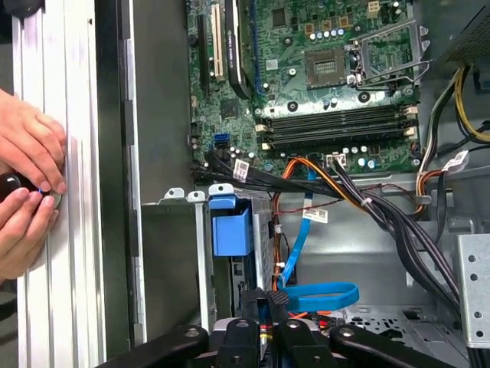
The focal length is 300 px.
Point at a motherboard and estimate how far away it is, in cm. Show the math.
Location: (308, 78)
Edges: (191, 87), (416, 87)
Apparent size = 416 - 191 = 225 px
True size ~ 24.8 cm
Depth = focal length * true size / apparent size = 300 * 24.8 / 225 = 33.1 cm
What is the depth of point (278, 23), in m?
0.345
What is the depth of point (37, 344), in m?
0.426
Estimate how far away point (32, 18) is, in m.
0.455
